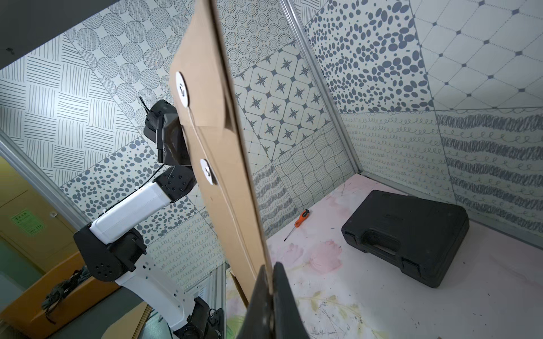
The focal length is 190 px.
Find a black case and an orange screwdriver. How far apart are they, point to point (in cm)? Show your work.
Black case: pixel (411, 231), depth ≈ 45.4 cm
Orange screwdriver: pixel (304, 214), depth ≈ 79.3 cm
Gap in the image plane ≈ 19.8 cm
Depth gap = 79.3 − 45.4 = 33.9 cm
Straight-line distance = √(gap in the image plane² + depth gap²) = √(19.8² + 33.9²) = 39.3 cm
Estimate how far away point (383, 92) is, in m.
0.545
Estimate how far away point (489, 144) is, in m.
0.381
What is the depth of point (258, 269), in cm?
10.9
